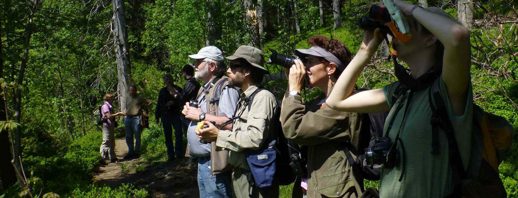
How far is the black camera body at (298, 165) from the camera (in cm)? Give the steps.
Opposite edges: (292, 154), (306, 178)
True span ≈ 19.9 cm
Apparent span = √((306 - 292)² + (178 - 154)²) = 28 px
Focal length ≈ 410 px
Depth = focal length · true span / apparent span = 410 · 19.9 / 28 = 291.4 cm
